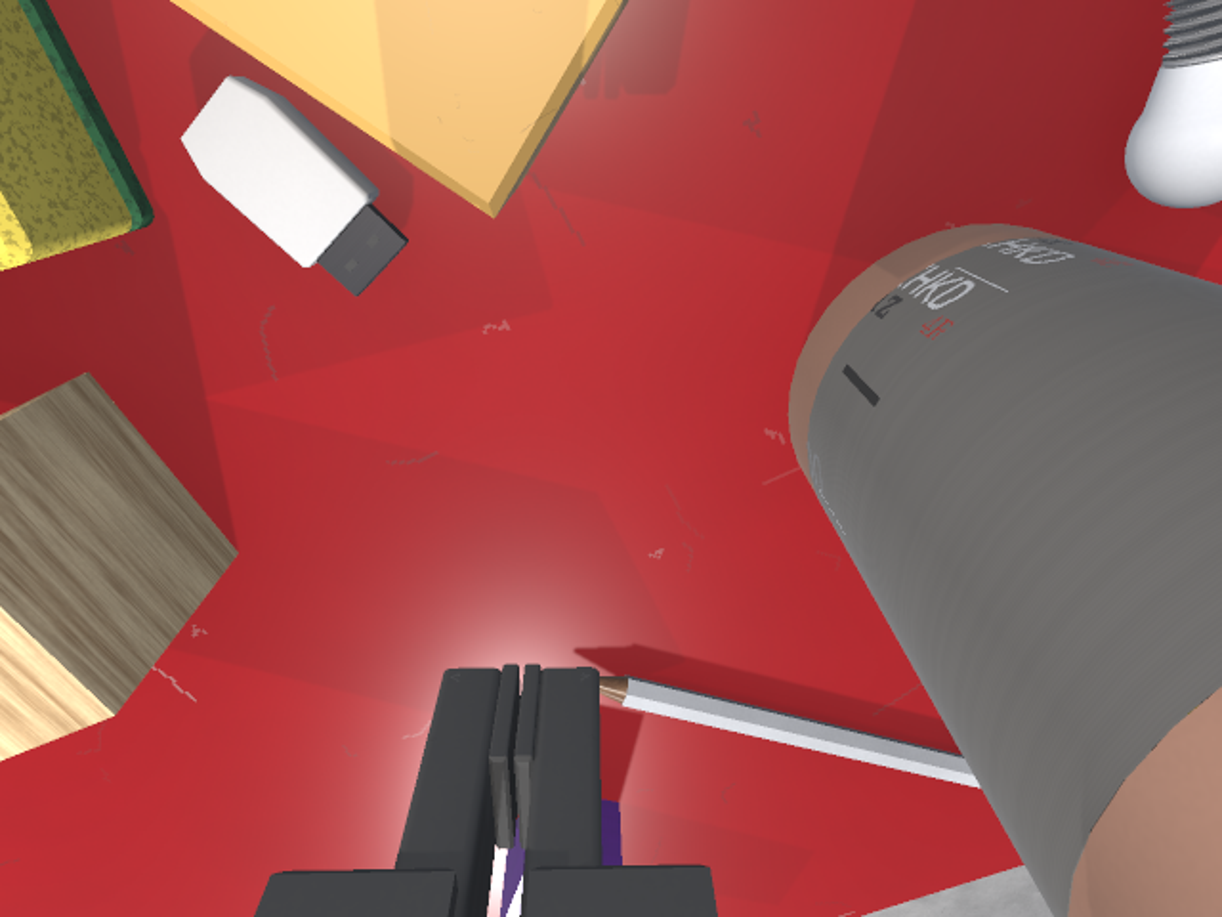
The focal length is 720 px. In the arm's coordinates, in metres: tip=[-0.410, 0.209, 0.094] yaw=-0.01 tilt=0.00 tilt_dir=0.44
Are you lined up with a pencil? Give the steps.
Pencil: pixel (785, 728)
Spot straight below the gripper: (545, 509)
Offset right in the image ≈ 0.060 m
Offset up in the image ≈ -0.061 m
Image right, in the arm's axes = (cos(yaw), sin(yaw)) = (cos(-0.01), sin(-0.01)) = (1.000, -0.010)
Image up, in the arm's axes = (-sin(yaw), cos(yaw)) = (0.010, 1.000)
Move = offset right * image right + offset up * image up = 0.060 * (1.000, -0.010) + (-0.061) * (0.010, 1.000) = (0.059, -0.062) m
New position = tip + move = (-0.410, 0.209) + (0.059, -0.062) = (-0.351, 0.147) m
Distance to move = sqrt(0.059^2 + (-0.062)^2) = 0.086 m
Lined up (within 0.02 m)? 0.086 >= 0.02, so no
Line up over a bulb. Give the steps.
Bulb: pixel (1182, 113)
Spot straight below the gripper: (545, 509)
Offset right in the image ≈ 0.103 m
Offset up in the image ≈ 0.080 m
Image right, in the arm's axes = (cos(yaw), sin(yaw)) = (cos(-0.01), sin(-0.01)) = (1.000, -0.010)
Image up, in the arm's axes = (-sin(yaw), cos(yaw)) = (0.010, 1.000)
Move = offset right * image right + offset up * image up = 0.103 * (1.000, -0.010) + 0.080 * (0.010, 1.000) = (0.104, 0.079) m
New position = tip + move = (-0.410, 0.209) + (0.104, 0.079) = (-0.306, 0.288) m
Distance to move = sqrt(0.104^2 + 0.079^2) = 0.131 m
Already lined up (within 0.02 m)? 0.131 >= 0.02, so no
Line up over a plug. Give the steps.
Plug: pixel (293, 182)
Spot straight below the gripper: (545, 509)
Offset right in the image ≈ -0.040 m
Offset up in the image ≈ 0.069 m
Image right, in the arm's axes = (cos(yaw), sin(yaw)) = (cos(-0.01), sin(-0.01)) = (1.000, -0.010)
Image up, in the arm's axes = (-sin(yaw), cos(yaw)) = (0.010, 1.000)
Move = offset right * image right + offset up * image up = -0.040 * (1.000, -0.010) + 0.069 * (0.010, 1.000) = (-0.039, 0.069) m
New position = tip + move = (-0.410, 0.209) + (-0.039, 0.069) = (-0.449, 0.278) m
Distance to move = sqrt((-0.039)^2 + 0.069^2) = 0.079 m
Already lined up (within 0.02 m)? 0.079 >= 0.02, so no
